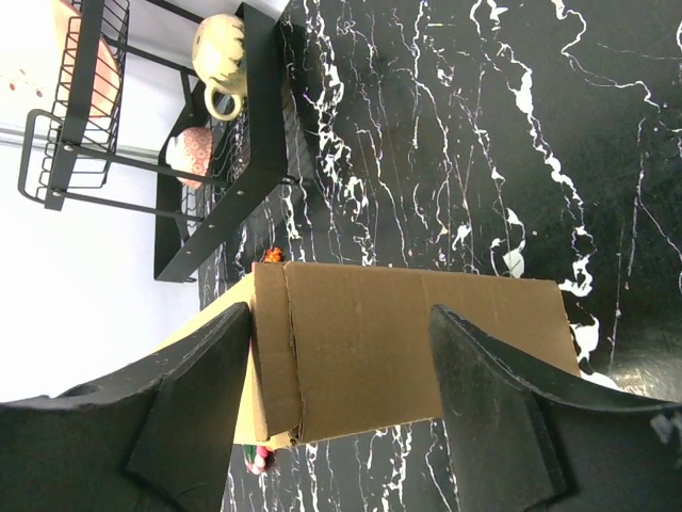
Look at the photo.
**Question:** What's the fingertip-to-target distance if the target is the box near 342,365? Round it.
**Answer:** 2 cm.

